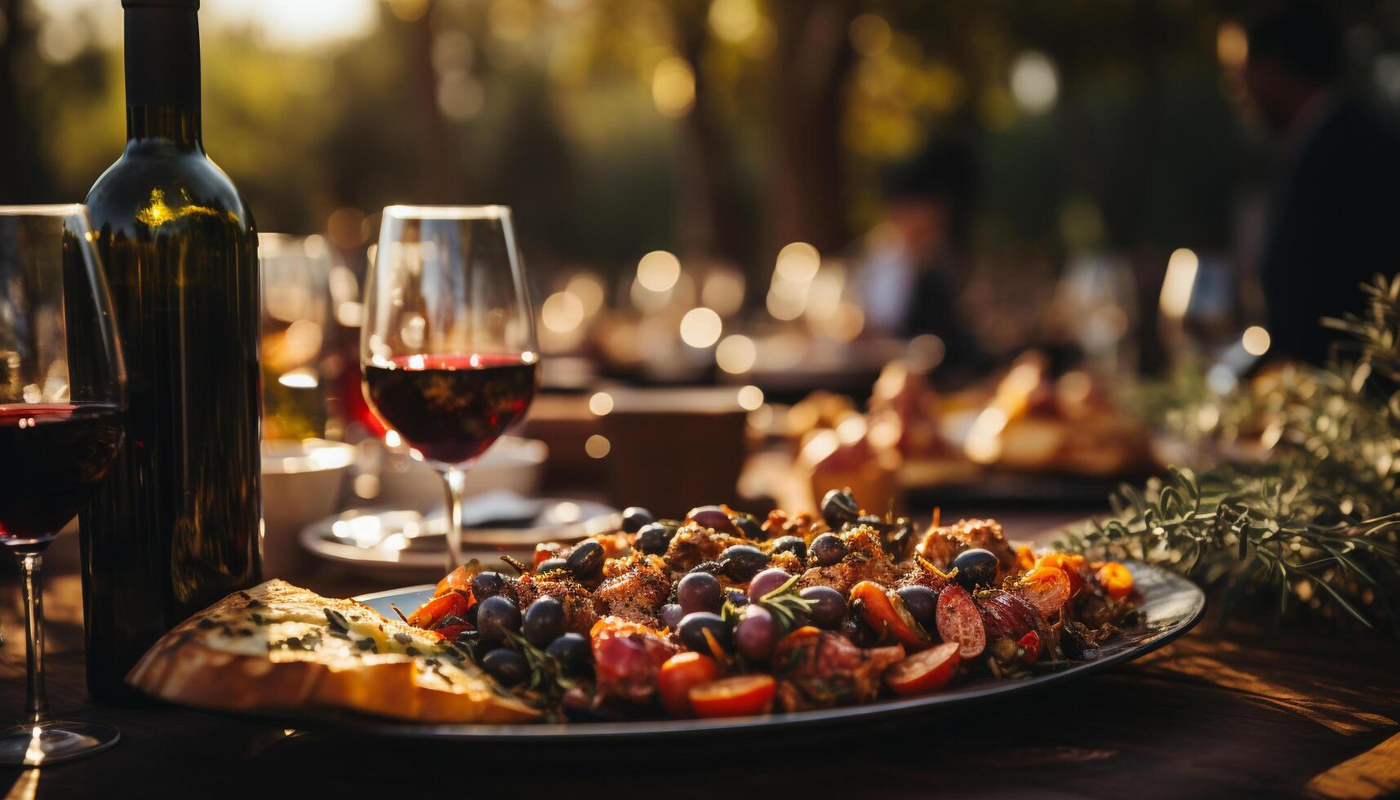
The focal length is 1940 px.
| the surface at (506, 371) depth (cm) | 97.8 |
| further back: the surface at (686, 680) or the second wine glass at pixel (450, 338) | second wine glass at pixel (450, 338) |
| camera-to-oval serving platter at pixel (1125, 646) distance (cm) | 79.3 |
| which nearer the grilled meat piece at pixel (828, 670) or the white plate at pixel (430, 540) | grilled meat piece |
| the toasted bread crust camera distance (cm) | 70.1 |
